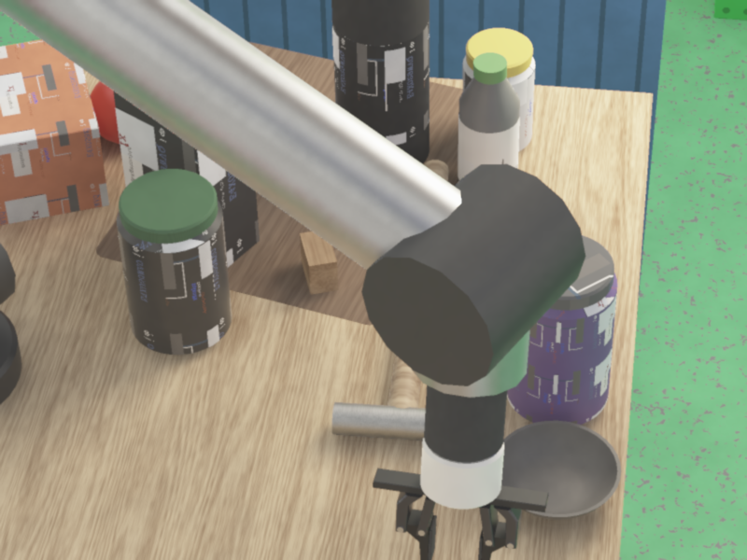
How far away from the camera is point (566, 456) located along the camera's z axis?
1.697m

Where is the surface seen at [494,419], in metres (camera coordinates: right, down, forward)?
(0.080, 0.093, 1.388)

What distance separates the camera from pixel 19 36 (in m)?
3.437

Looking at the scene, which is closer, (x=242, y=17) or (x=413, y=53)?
(x=413, y=53)

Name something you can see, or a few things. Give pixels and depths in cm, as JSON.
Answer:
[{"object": "bowl", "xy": [561, 467], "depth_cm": 169.2}]

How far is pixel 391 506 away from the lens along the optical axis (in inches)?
65.75

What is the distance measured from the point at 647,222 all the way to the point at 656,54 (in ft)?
2.167

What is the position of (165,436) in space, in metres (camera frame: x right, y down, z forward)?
(-0.172, 0.129, 1.730)

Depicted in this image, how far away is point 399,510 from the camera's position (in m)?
1.448

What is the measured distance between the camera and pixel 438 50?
2.483 m

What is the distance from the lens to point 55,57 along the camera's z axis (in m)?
1.957

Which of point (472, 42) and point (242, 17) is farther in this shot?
point (242, 17)

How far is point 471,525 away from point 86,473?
316mm

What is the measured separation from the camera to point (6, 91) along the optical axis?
1.921 meters

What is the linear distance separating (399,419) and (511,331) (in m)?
0.409

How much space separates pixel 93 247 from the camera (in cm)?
190.1

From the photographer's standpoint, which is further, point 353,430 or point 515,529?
point 353,430

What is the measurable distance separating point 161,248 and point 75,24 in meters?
0.389
